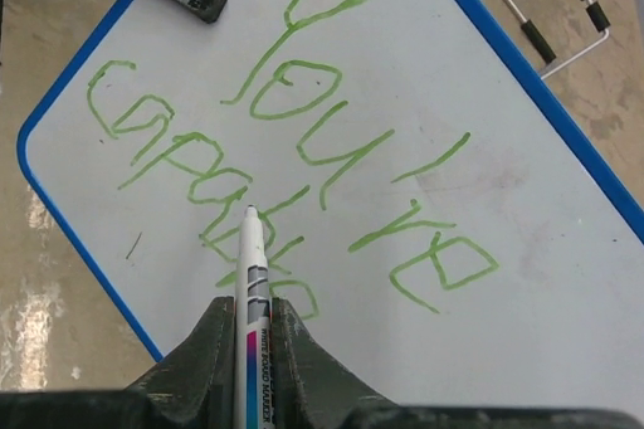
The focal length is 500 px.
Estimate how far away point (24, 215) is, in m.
0.398
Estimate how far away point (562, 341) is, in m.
0.170
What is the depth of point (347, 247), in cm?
19.1
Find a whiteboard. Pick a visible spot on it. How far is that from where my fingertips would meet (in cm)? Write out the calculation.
Where the fingertips would meet: at (254, 309), depth ~ 14.9 cm
Whiteboard: at (457, 247), depth ~ 17.7 cm
Ahead = object depth - fingertip depth = 17.7 - 14.9 = 2.8 cm
Right of the fingertips ~ 7.2 cm
Down from the fingertips ~ -1.9 cm
Distance = sqrt(ahead**2 + right**2 + down**2) = sqrt(2.8**2 + 7.2**2 + (-1.9)**2) = 8.0 cm
